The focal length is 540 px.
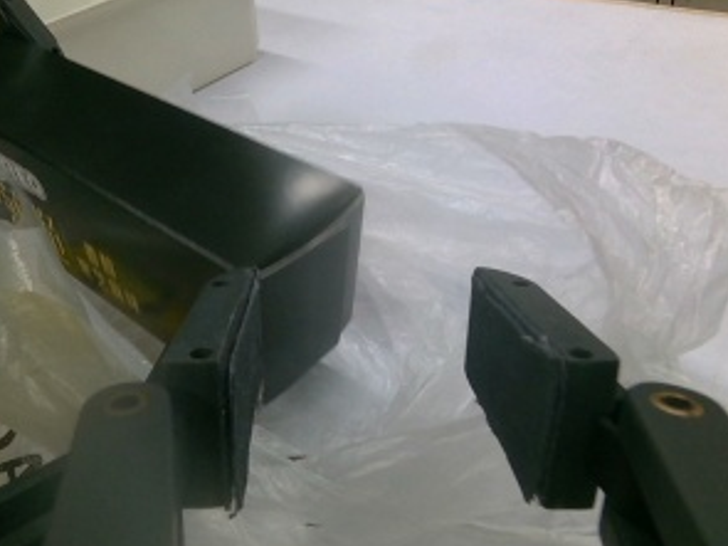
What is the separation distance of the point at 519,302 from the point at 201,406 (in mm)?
53

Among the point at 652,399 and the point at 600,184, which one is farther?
the point at 600,184

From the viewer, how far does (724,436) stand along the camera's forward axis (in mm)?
64

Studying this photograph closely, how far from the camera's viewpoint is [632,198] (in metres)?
0.261

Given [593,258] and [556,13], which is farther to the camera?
[556,13]

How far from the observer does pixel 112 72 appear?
323mm

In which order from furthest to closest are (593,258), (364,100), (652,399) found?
(364,100), (593,258), (652,399)

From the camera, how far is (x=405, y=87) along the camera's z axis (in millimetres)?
359

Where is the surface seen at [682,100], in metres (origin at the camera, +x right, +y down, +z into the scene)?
(0.179, -0.098, 0.318)

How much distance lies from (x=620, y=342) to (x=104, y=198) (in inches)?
7.21

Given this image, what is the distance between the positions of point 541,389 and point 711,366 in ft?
0.501

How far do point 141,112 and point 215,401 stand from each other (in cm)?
14.4

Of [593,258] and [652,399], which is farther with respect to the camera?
[593,258]

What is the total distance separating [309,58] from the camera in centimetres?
40.9

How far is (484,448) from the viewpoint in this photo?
173 mm

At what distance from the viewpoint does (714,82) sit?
32.8 cm

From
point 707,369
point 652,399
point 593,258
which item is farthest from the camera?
point 593,258

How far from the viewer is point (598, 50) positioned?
370 mm

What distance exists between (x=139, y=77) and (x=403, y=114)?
0.567 feet

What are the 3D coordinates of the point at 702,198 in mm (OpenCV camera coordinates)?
(152, -33, 255)

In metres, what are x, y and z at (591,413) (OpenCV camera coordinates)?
(0.030, 0.019, 0.075)

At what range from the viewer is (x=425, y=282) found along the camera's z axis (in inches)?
9.06

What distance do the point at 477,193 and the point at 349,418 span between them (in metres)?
0.137
